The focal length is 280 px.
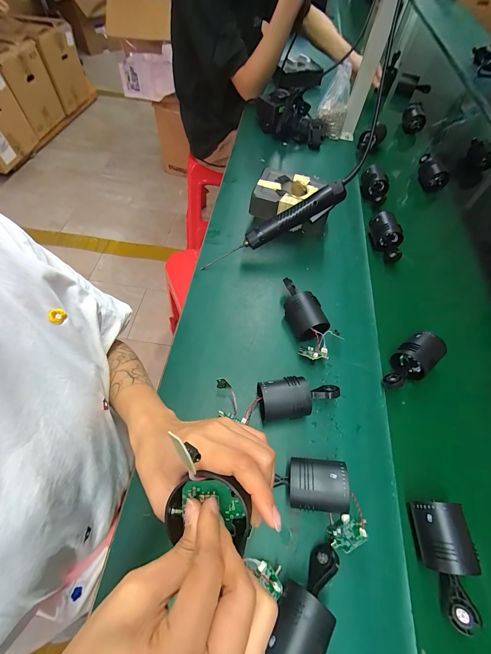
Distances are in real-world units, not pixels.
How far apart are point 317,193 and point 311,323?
0.805 ft

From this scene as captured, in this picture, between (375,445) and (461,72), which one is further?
(461,72)

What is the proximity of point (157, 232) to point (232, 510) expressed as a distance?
1773 mm

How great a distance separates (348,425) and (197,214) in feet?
4.428

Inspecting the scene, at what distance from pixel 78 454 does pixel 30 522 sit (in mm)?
55

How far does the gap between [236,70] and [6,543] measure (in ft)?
4.260

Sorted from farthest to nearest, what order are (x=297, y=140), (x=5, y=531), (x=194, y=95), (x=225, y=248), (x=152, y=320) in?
(x=152, y=320) → (x=194, y=95) → (x=297, y=140) → (x=225, y=248) → (x=5, y=531)

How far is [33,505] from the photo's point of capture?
0.210 meters

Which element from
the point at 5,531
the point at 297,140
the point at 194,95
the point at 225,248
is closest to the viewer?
the point at 5,531

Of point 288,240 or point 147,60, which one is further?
point 147,60

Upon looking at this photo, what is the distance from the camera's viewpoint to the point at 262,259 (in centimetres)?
58.8

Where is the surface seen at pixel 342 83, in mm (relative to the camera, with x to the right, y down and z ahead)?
(279, -703, 801)

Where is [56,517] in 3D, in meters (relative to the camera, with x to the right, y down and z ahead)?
(-0.160, 0.161, 0.235)

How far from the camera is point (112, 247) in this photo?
1667 mm

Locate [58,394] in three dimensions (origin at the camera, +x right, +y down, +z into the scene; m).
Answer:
(-0.160, 0.058, 0.238)

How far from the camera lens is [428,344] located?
1.428 feet

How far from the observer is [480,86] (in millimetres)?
1446

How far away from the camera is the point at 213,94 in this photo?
0.970m

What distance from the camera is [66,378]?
0.804 feet

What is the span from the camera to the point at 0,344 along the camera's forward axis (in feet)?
0.667

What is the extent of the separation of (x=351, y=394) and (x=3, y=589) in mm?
413

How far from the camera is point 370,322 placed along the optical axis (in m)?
0.499

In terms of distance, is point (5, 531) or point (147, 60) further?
point (147, 60)
